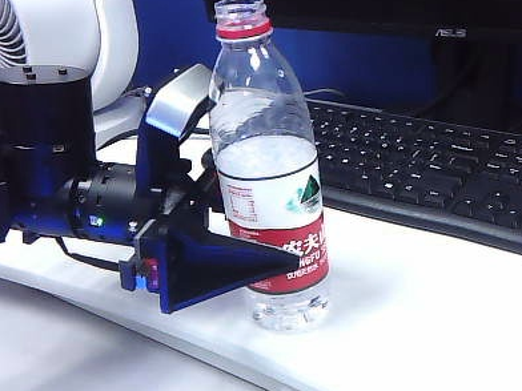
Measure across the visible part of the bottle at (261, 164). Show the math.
Real size: about 6.0 cm
Endpoints: (218, 173), (316, 154)
Size in pixels = sqrt((316 - 218)^2 + (173 - 154)^2) = 100 px
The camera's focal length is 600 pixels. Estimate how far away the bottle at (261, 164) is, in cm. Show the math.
Depth = focal length * real size / size in pixels = 600 * 6.0 / 100 = 36.0 cm
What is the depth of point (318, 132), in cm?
66.1
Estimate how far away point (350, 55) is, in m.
0.80
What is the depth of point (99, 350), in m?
0.49
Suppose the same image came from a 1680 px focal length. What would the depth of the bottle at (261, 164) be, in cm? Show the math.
Depth = focal length * real size / size in pixels = 1680 * 6.0 / 100 = 100.8 cm
